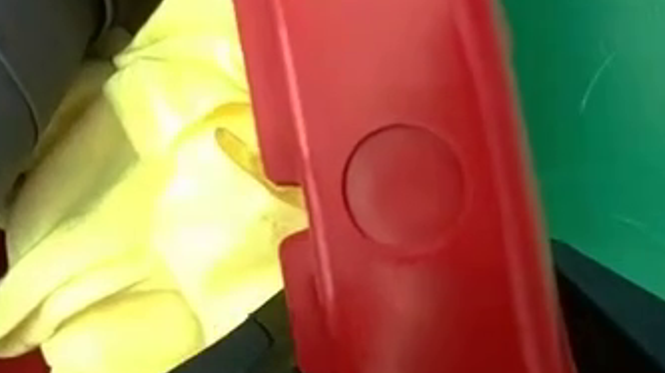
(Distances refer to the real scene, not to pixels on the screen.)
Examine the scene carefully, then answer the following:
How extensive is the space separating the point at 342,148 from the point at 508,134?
0.016 meters

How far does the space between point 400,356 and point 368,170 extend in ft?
0.060

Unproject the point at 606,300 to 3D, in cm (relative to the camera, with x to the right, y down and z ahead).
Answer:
(3.5, 1.4, 8.0)

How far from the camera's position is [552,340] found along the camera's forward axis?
0.061 meters

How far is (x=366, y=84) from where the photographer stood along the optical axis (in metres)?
0.064

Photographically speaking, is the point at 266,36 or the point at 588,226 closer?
the point at 266,36

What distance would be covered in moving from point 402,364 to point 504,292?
0.012m

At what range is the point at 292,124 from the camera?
6.7 centimetres

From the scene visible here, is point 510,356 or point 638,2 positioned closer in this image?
point 510,356

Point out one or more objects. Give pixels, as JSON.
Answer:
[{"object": "yellow garment", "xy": [144, 246]}]

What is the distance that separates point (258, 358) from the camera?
6.8 cm

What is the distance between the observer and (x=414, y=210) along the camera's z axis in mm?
63

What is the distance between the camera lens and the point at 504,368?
0.202 ft

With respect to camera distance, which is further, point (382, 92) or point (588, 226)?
point (588, 226)

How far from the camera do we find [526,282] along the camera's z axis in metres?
0.061

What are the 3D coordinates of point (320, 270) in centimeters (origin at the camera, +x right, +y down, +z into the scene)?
(-0.1, 0.8, 6.5)

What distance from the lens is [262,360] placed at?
6.7 centimetres
